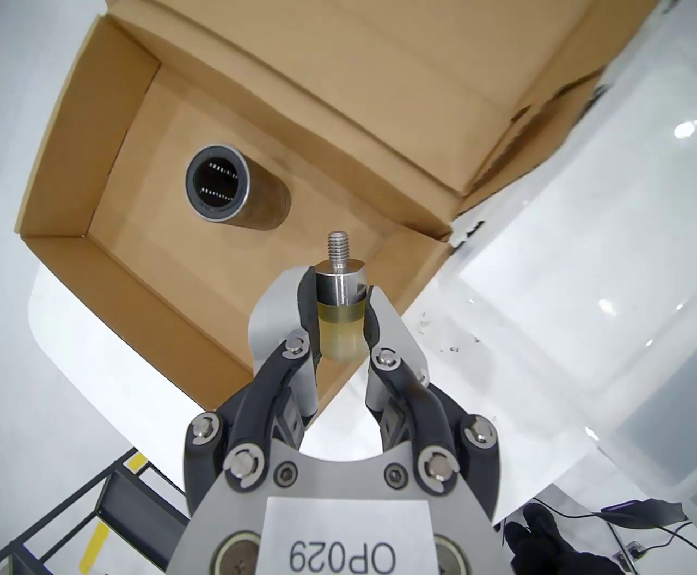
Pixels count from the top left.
Give me the depth of the small metal stud at 338,271. In cm, please. Leave out the unit.

11.2

Quick one: depth of pixel 539,322? In cm, please. Leave out the unit.

21.2

Which is further into the scene, pixel 562,408 or pixel 482,141?

pixel 562,408

Depth comparison between pixel 470,93 and the black cylinder at 226,188: which is farther?

black cylinder at 226,188

Is pixel 533,488 at a shallower depth than pixel 348,328?

No

Estimate, in the real 3D scene, the distance from the small metal stud at 338,271 to the black cylinder at 226,188. In cm, please. Leave out the unit.

13.4

I want to know how far pixel 482,141 is from pixel 348,328. In cm, please. Leave out the unit.

13.9

What distance separates pixel 470,93 from pixel 539,322? In cm, please. Leave out the unit.

18.3

